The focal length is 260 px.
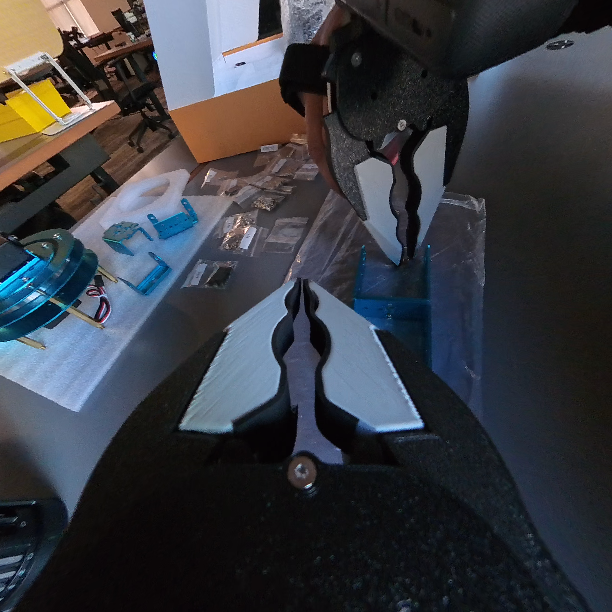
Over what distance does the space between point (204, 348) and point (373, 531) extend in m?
0.067

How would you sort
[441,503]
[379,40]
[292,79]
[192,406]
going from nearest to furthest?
[441,503] < [192,406] < [379,40] < [292,79]

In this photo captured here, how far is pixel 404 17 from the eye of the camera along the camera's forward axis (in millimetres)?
90

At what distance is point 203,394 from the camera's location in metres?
0.072

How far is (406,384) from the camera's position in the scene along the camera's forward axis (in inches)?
2.95

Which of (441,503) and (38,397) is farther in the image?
(38,397)

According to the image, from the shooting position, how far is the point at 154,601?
1.46 inches

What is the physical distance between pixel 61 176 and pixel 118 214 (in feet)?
2.771

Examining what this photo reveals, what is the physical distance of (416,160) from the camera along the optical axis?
0.576 feet

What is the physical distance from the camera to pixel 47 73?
94.3 cm

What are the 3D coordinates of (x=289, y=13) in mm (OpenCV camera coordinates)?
(-32, -563, 493)

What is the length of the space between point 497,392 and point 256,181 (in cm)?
37.9

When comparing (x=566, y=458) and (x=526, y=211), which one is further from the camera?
(x=526, y=211)

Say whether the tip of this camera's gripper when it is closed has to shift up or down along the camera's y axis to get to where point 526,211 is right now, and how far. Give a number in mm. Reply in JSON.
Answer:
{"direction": "up", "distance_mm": 74}

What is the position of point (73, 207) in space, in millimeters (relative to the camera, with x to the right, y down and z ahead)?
(-2202, -931, 2431)

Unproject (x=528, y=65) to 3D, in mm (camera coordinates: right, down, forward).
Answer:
(343, -371, 395)

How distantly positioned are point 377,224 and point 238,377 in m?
0.167

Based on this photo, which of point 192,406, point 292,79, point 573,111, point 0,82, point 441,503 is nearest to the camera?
point 441,503

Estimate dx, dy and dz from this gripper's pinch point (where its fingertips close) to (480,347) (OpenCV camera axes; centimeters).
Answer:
(12.4, 4.4, 3.1)

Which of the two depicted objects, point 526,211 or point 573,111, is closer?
point 526,211

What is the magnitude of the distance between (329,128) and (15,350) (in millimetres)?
403

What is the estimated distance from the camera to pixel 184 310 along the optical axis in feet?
0.896

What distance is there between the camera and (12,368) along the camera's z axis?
0.277 metres

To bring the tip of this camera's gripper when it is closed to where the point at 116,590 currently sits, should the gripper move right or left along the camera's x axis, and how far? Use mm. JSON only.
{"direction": "left", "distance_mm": 28}

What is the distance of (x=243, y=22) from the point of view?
1.802 feet

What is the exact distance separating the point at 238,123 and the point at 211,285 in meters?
0.305

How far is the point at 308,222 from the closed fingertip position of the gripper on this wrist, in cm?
17.6
